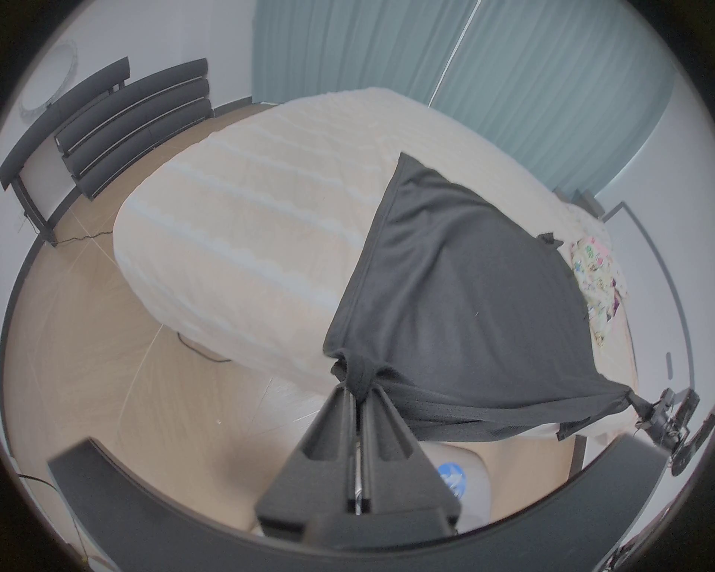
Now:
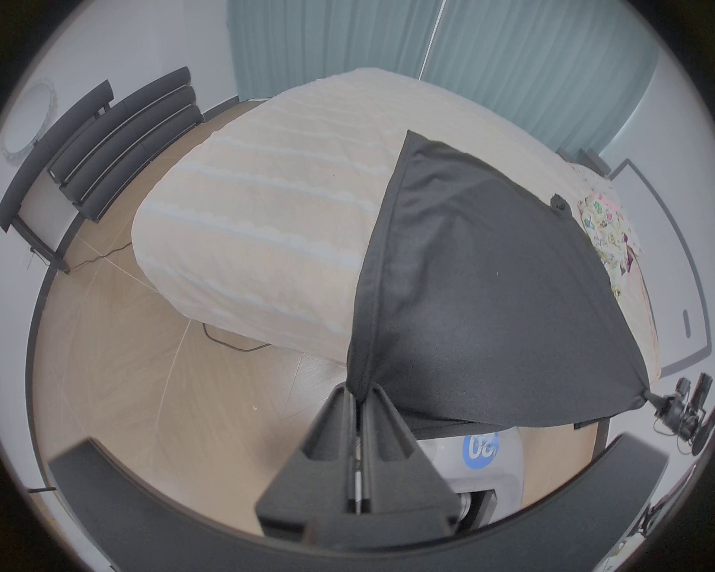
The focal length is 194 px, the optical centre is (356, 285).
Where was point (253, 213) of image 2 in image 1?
[231, 230]
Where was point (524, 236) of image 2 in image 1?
[515, 283]
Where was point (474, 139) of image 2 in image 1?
[474, 174]
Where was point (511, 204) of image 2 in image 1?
[505, 248]
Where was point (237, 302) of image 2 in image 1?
[204, 321]
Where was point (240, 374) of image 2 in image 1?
[208, 384]
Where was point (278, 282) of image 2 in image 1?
[246, 311]
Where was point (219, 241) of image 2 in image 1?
[192, 255]
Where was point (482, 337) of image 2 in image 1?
[458, 392]
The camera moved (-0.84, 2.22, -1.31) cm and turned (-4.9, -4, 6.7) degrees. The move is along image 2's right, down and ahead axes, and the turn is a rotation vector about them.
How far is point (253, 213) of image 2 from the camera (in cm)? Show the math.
In image 1: (231, 230)
Lens distortion: too large to triangulate
Estimated depth ≈ 18.6 cm
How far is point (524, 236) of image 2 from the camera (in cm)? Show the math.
In image 1: (515, 283)
Lens distortion: too large to triangulate
Estimated depth ≈ 21.6 cm
